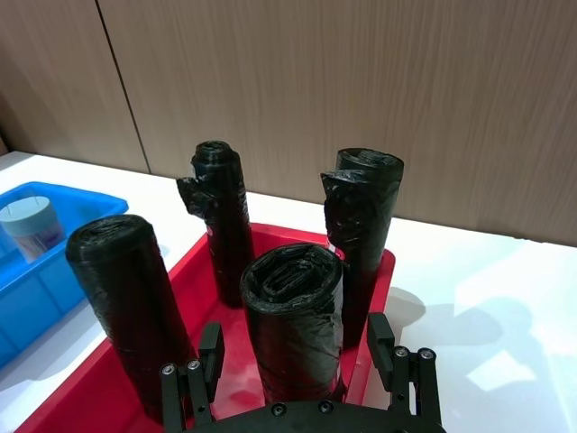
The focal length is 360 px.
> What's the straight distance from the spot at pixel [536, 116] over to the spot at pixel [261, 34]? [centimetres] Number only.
30.6
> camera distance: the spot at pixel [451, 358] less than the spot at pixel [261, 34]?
Yes.
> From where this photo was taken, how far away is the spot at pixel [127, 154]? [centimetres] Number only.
62.4
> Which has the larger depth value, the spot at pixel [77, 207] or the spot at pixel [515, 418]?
spot at pixel [77, 207]
